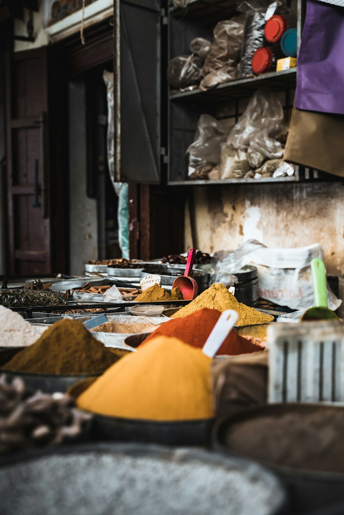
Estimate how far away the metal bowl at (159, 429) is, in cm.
58.2
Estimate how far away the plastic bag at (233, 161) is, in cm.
273.4
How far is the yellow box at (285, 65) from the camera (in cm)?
236.5
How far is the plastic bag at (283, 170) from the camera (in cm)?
243.2
